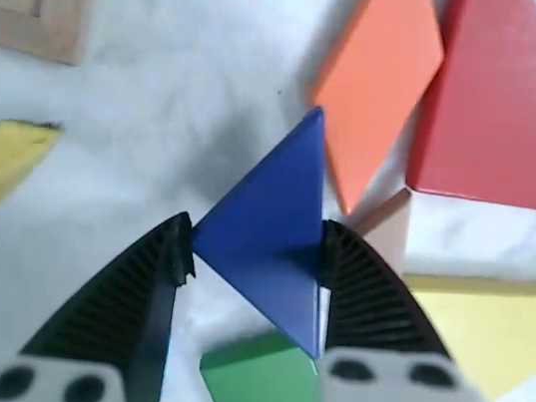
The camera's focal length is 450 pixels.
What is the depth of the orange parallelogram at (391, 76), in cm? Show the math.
Physical size ≈ 2.6 cm
Edges: (335, 45), (422, 94)
Size in pixels = √((422 - 335)² + (94 - 45)²) = 100 px
Depth = focal length × physical size / size in pixels = 450 × 2.6 / 100 = 11.7 cm
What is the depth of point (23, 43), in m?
0.115
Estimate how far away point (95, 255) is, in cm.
13.2
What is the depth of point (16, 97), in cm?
12.0
